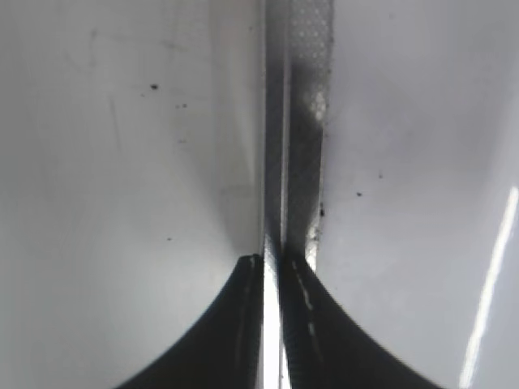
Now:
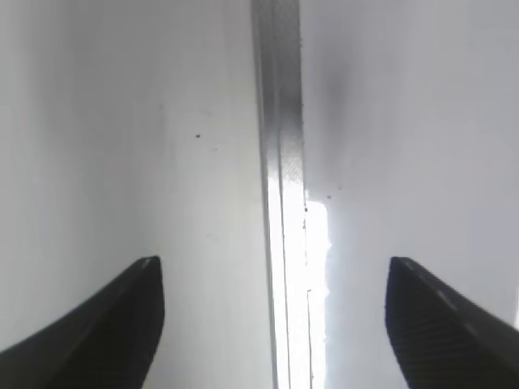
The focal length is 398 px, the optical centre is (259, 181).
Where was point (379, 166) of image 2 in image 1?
[436, 140]
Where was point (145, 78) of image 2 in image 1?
out of view
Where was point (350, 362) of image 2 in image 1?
out of view
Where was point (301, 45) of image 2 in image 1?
out of view
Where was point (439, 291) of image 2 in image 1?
on the gripper
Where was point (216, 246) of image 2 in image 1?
[168, 257]
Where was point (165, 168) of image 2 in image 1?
[77, 133]
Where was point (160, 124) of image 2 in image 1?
[64, 54]
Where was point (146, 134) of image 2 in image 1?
[39, 72]
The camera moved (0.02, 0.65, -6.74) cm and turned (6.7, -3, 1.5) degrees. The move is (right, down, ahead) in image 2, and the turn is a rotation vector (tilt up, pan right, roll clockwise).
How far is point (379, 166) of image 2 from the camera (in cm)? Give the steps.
Same point in image 1: (436, 140)
Lens distortion: small
With the camera's turn undone = (436, 140) rotated by (-6.7, 3, -1.5) degrees = (460, 181)
Parallax in x = 460 - 379 = 81 px
Pixels from centre = 460 - 259 = 201 px
Depth = (focal length × move right - pixels from centre × move ahead) / parallax = (398 × 0.02 - 201 × (-6.74)) / 81 = (7.96 - (-1354.74)) / 81 = 1362.7 / 81 = 16.8 cm
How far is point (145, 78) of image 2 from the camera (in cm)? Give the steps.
Same point in image 1: out of view, so can't triangulate
Depth ≈ 16.0 cm
